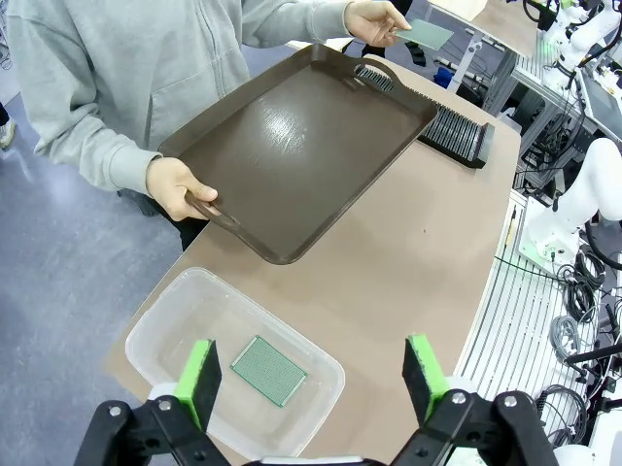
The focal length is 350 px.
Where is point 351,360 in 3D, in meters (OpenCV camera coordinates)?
(0.074, 0.231, 0.627)

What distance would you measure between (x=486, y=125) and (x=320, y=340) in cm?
78.0

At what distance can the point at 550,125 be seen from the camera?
2152 mm

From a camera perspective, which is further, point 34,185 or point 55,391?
point 34,185

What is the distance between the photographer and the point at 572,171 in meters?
2.150

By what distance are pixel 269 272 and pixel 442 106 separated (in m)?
0.726

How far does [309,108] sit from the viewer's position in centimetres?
64.6

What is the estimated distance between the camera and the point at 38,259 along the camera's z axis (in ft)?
4.749

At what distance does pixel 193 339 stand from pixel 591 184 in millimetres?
1031

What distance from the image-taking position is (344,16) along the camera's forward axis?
0.618m

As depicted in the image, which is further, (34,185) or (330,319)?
(34,185)

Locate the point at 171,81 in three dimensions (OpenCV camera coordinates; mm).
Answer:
(-263, -294, 579)

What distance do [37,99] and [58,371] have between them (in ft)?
4.516

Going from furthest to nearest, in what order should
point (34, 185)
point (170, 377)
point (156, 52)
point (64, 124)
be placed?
point (34, 185) > point (170, 377) > point (156, 52) > point (64, 124)

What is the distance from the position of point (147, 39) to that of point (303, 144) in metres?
0.337

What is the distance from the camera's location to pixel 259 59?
2.098m

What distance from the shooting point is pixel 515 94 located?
212.2cm

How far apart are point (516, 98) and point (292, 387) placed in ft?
8.311

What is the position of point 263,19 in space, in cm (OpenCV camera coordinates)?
(-10.9, -49.6, 68.9)

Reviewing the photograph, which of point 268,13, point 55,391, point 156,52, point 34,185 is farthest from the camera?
point 34,185

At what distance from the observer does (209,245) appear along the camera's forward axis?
69.9 cm

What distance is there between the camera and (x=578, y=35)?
116.8 cm

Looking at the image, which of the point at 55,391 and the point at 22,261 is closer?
the point at 55,391
